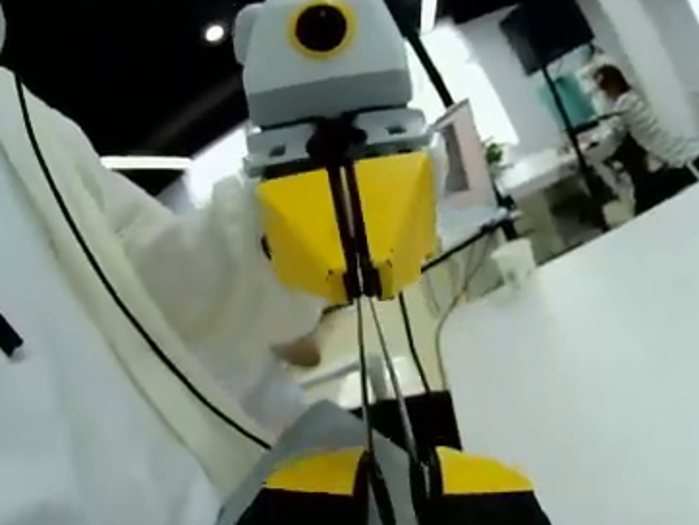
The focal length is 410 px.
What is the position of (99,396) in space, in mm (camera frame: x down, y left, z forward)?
(71, 136, 182)

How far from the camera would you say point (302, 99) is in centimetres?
17.2

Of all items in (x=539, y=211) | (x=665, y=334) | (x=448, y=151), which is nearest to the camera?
(x=665, y=334)

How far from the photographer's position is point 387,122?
16.2 cm

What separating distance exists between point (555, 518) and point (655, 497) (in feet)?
0.25

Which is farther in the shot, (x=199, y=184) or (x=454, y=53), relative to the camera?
(x=199, y=184)

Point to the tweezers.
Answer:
[365, 381]

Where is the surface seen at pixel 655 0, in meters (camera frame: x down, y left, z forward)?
(-2.598, -2.913, 2.522)

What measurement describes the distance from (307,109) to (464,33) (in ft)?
16.02

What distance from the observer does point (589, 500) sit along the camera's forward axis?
221mm

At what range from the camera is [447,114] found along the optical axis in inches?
33.09

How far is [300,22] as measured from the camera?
15.7cm

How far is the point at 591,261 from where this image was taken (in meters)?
0.60

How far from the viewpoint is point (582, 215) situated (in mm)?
2333

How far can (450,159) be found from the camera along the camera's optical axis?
2.906 ft

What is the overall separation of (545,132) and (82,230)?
15.883ft

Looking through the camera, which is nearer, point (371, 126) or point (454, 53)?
point (371, 126)

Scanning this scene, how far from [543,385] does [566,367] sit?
0.112 ft
